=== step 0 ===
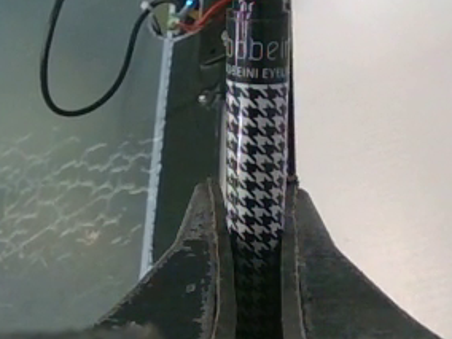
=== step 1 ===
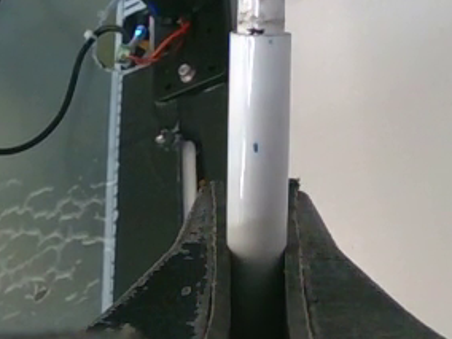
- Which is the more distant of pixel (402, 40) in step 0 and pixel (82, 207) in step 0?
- Pixel (82, 207) in step 0.
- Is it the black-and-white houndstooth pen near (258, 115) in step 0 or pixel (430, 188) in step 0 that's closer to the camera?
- The black-and-white houndstooth pen near (258, 115) in step 0.
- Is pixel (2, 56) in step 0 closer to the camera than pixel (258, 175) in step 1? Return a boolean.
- False
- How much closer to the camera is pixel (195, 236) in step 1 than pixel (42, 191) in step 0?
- 21.0 inches.
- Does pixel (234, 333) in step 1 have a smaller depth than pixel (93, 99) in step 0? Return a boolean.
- True
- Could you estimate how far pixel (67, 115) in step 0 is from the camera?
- Roughly 26.7 inches.
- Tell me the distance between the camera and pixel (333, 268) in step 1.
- Roughly 3.9 inches.
